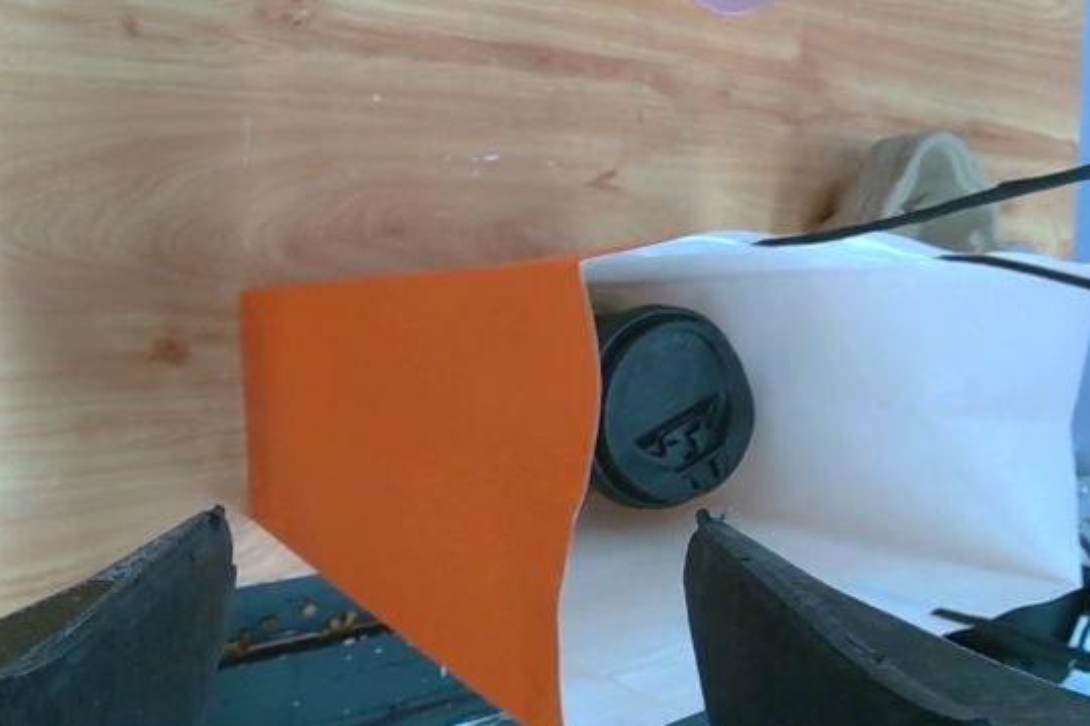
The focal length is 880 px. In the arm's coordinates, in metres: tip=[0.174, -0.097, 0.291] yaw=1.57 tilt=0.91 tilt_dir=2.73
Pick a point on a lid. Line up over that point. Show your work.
Lid: pixel (674, 385)
Where the gripper would land: (169, 414)
Gap right in the image ~ 0.185 m
Gap up in the image ~ 0.018 m
Image right, in the arm's axes = (cos(yaw), sin(yaw)) = (cos(1.57), sin(1.57)) = (0.001, 1.000)
Image up, in the arm's axes = (-sin(yaw), cos(yaw)) = (-1.000, 0.001)
Move = gap right * image right + gap up * image up = 0.185 * (0.001, 1.000) + 0.018 * (-1.000, 0.001) = (-0.018, 0.185) m
Target = tip + move = (0.174, -0.097) + (-0.018, 0.185) = (0.156, 0.088) m
Length of the move = sqrt((-0.018)**2 + 0.185**2) = 0.186 m
Lined up before the move (within 0.02 m)? 0.186 >= 0.02, so no
